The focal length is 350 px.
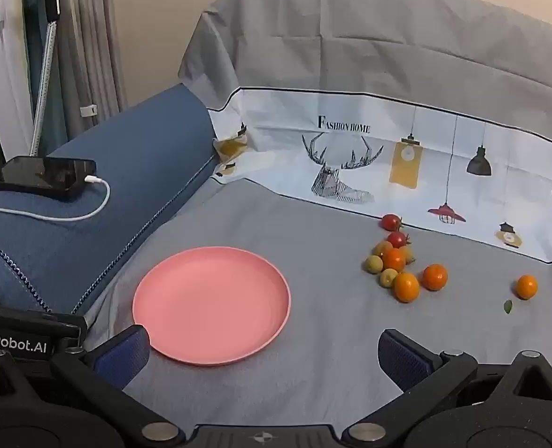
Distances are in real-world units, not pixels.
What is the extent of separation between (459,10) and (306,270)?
652 mm

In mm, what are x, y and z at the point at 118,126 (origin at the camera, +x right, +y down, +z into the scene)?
(-276, -176, 564)

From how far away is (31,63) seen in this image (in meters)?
0.755

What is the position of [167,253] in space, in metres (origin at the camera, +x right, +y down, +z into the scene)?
(-0.159, 0.042, 0.499)

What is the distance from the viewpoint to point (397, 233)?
55.8 centimetres

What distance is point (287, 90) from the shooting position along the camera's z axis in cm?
73.8

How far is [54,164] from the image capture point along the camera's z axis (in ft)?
1.345

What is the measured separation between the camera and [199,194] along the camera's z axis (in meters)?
0.665

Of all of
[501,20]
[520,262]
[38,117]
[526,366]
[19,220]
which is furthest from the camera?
[38,117]

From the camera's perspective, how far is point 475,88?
63.2 cm

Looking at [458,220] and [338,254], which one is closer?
[338,254]

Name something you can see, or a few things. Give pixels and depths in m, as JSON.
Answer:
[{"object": "round pink plastic plate", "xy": [211, 306], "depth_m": 0.439}, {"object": "grey sheet", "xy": [338, 379], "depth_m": 0.364}, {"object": "blue cushion", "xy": [117, 214], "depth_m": 0.455}, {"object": "black phone", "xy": [44, 173], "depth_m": 0.393}]

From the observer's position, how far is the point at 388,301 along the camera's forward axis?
0.464 metres

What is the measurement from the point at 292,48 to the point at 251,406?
688 mm

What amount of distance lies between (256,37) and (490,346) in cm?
73.7

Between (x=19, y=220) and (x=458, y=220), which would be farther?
(x=458, y=220)

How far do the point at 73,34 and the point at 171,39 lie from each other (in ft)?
1.093

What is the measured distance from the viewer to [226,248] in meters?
0.503
